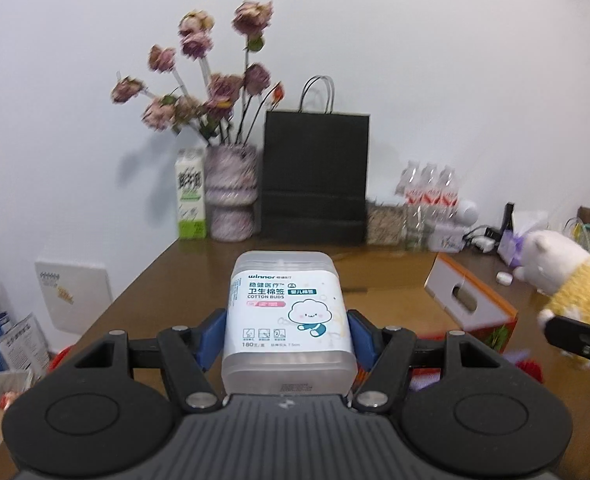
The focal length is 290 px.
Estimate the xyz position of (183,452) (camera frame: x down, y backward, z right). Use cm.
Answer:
(3.9, -4.1, -2.0)

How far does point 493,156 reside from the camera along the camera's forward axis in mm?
759

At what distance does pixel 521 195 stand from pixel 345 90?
2.350 ft

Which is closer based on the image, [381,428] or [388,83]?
[381,428]

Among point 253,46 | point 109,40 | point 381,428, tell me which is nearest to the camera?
point 381,428

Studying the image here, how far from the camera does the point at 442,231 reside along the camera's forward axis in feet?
2.305

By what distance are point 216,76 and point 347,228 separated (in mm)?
464

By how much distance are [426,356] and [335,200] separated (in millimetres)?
621

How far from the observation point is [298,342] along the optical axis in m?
0.120

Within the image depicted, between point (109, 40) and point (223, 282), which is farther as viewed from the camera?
point (109, 40)

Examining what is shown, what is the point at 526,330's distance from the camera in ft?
1.154

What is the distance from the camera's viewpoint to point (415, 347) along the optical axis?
0.090 metres

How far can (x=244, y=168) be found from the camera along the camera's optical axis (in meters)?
0.673

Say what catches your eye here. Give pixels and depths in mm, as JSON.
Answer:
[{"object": "green-and-white milk carton", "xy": [191, 193], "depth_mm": 705}, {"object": "white printed label", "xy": [289, 316], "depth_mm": 131}, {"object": "orange-and-white cardboard tissue box", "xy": [470, 300], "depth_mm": 378}, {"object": "brown wooden desk", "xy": [160, 293], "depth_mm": 454}]

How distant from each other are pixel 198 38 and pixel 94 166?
0.591 m

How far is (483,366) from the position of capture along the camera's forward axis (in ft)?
0.237

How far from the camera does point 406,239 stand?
0.722 meters

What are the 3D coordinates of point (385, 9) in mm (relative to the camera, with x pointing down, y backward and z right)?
(-678, -631, 272)
